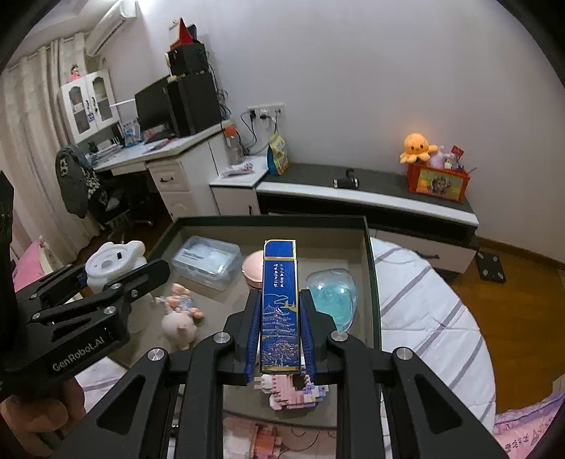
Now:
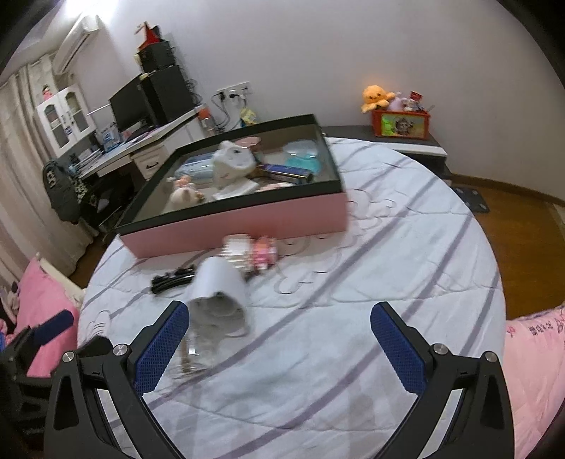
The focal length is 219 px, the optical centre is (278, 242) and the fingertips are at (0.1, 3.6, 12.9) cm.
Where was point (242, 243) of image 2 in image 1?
[243, 440]
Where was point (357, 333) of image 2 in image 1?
out of view
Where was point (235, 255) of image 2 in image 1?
[235, 452]
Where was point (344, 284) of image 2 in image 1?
out of view
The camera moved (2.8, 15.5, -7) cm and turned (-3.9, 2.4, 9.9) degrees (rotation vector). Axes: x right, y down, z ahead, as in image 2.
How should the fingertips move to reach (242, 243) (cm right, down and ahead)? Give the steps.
In image 1: (243, 440)
Lens distortion: too large to triangulate
Estimated depth ≈ 20.0 cm
Right of the camera = (x − centre x) × depth / focal length = (242 − 278) × 20.0 / 219 = -3.3 cm
Down from the camera = (y − centre y) × depth / focal length = (243 − 242) × 20.0 / 219 = 0.1 cm
From the fingertips = (right, down, depth) − fingertips = (-3.3, 0.1, 20.0) − (0.1, 3.6, 12.9) = (-3.4, -3.5, 7.1) cm
Would the fingertips close on that exact spot? no
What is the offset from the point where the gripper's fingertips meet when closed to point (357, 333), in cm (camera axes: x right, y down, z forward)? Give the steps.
In image 1: out of view, so can't triangulate
Estimated depth ≈ 14.0 cm
Right of the camera ≈ 5.7 cm
Down from the camera ≈ 6.6 cm
From the fingertips = (right, down, depth) − fingertips = (5.7, 6.6, 14.0) − (0.1, 3.6, 12.9) = (5.6, 3.0, 1.1) cm
Would the fingertips close on that exact spot? no
